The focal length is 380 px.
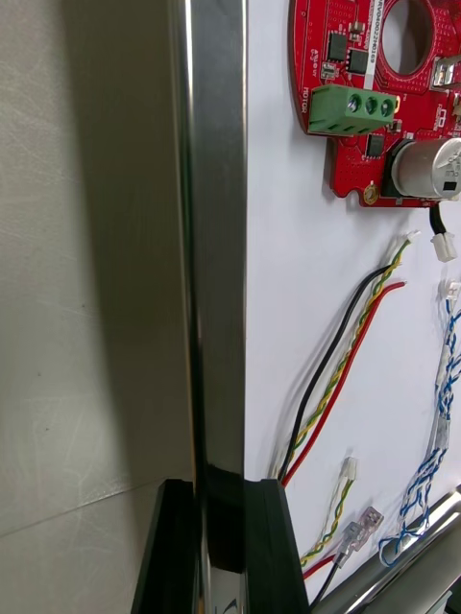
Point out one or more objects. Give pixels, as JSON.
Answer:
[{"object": "metal tray", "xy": [215, 241]}, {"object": "circuit board", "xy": [385, 95]}]

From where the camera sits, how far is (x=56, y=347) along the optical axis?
102 mm

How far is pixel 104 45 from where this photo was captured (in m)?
0.09

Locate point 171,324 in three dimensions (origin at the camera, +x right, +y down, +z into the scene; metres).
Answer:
(-0.016, 0.006, 0.117)

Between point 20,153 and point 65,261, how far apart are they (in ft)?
0.09

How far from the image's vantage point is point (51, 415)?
107 mm

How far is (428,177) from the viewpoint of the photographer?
134 millimetres

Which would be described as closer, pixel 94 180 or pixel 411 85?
pixel 94 180

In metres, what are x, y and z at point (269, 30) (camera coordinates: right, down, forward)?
(0.014, -0.081, 0.110)

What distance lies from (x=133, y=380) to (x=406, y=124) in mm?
138

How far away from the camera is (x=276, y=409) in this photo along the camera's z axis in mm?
166

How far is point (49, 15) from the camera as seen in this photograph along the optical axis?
0.08 meters

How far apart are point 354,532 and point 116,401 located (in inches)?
8.02

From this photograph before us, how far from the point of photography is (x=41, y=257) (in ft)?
0.31

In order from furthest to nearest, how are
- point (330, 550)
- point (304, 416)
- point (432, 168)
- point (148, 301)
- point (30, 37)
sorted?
point (330, 550) → point (304, 416) → point (432, 168) → point (148, 301) → point (30, 37)

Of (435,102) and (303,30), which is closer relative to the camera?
(303,30)

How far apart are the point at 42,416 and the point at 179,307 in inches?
1.94

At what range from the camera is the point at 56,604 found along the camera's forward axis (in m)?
0.13
